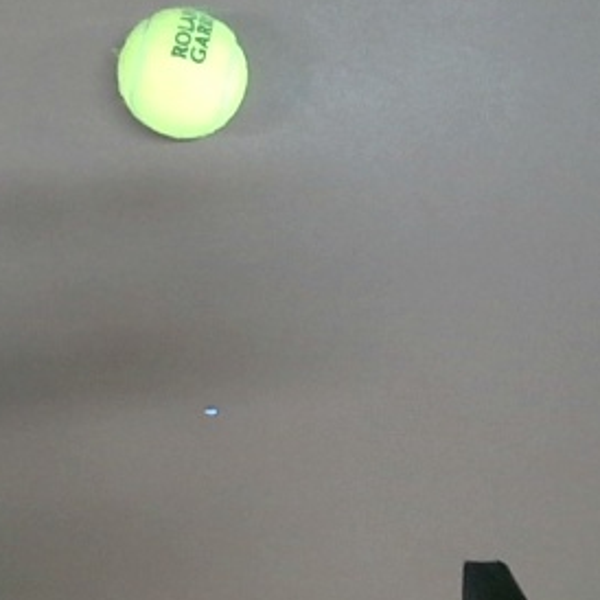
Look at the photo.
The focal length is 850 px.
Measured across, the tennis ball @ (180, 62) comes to 6.5 centimeters.
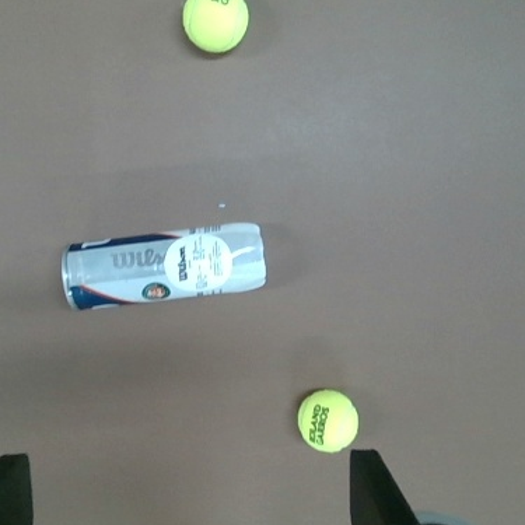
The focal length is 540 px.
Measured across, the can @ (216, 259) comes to 7.1 centimeters.
